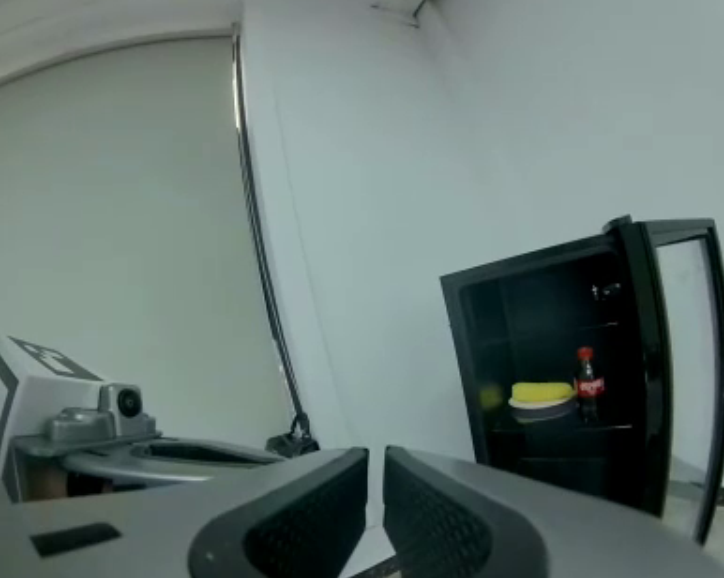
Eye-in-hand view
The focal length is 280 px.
<question>Please tell me the depth of the surface at [269, 218] as seen from the camera. (in centimetres)</question>
<answer>91.5</answer>
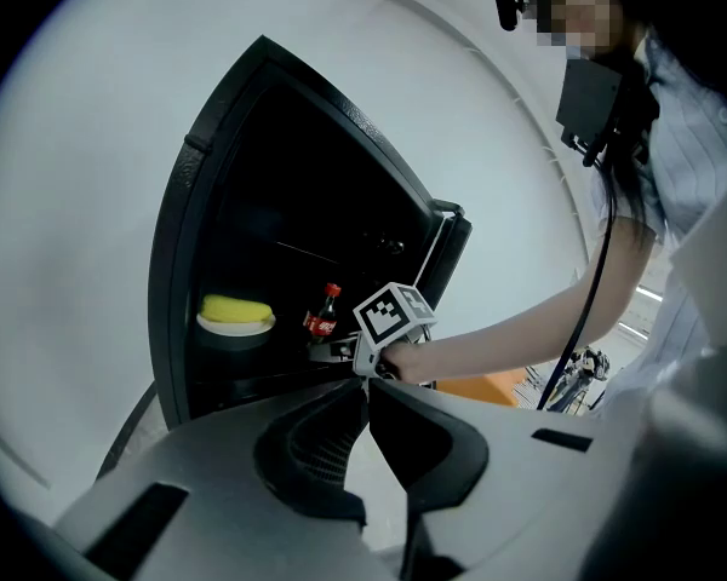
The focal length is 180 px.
<question>Please tell me the depth of the white plate at pixel [240, 328] as seen from the camera. (in centimetres)</question>
<answer>33.1</answer>
